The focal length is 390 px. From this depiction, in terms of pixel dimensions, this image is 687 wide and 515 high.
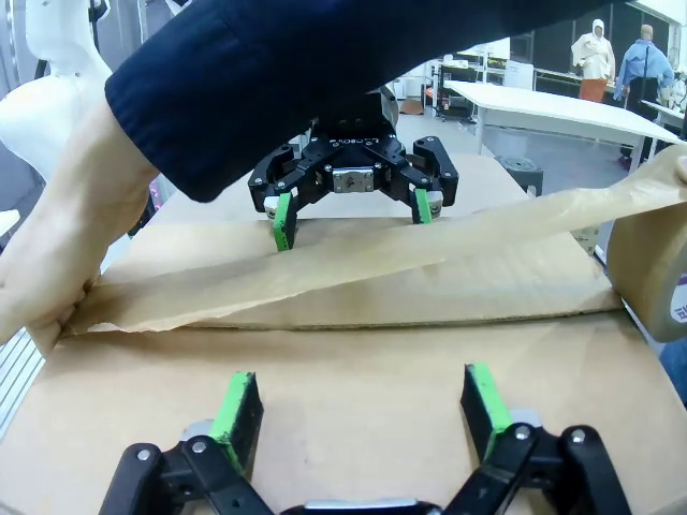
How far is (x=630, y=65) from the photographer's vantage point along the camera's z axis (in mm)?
3001

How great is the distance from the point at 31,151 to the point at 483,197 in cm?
70.5

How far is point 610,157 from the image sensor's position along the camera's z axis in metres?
3.73

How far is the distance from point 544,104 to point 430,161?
1454 millimetres

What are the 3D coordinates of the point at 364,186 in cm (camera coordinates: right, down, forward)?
(1.5, -6.3, 29.1)

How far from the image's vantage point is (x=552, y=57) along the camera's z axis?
454.1 cm

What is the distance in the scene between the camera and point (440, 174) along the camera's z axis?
0.26 meters

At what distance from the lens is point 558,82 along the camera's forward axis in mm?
4411

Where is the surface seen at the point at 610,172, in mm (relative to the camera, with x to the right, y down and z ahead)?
(2753, -995, 3278)

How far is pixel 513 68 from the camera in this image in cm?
347.6

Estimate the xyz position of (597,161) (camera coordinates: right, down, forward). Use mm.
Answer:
(2787, -1177, 3535)

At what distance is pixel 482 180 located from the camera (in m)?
0.63

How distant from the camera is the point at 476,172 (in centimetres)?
65.9

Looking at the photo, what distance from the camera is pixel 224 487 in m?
0.08
